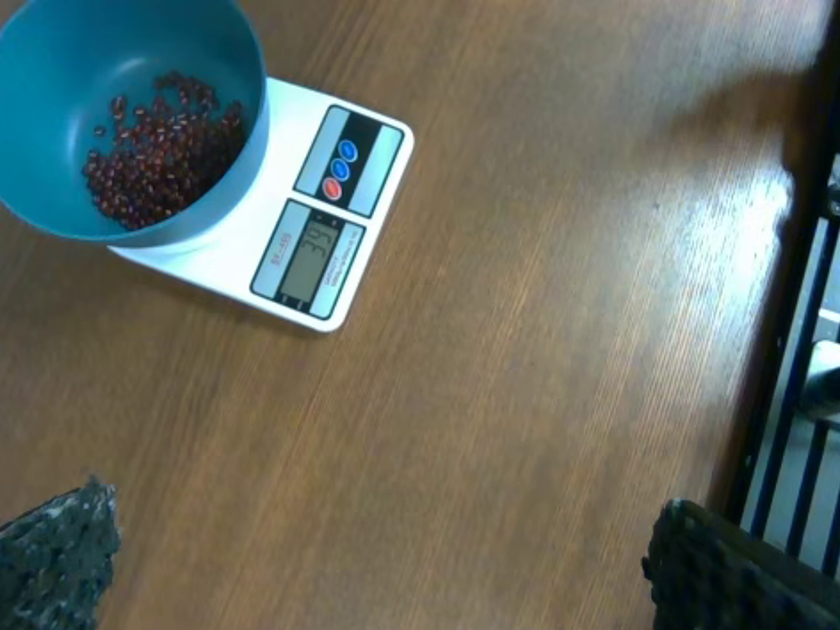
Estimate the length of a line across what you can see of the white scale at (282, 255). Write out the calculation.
Physical span ≈ 15.1 cm
Opposite edges: (225, 293), (305, 90)
Span in the image = √((305 - 225)² + (293 - 90)²) = 218 px
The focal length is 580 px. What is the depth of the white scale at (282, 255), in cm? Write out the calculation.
Depth = focal length · physical span / span in the image = 580 · 15.1 / 218 = 40.2 cm
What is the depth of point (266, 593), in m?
0.350
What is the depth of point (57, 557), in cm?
7.9
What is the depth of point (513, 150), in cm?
40.2
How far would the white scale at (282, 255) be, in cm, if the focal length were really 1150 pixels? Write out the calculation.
Depth = focal length · physical span / span in the image = 1150 · 15.1 / 218 = 79.7 cm
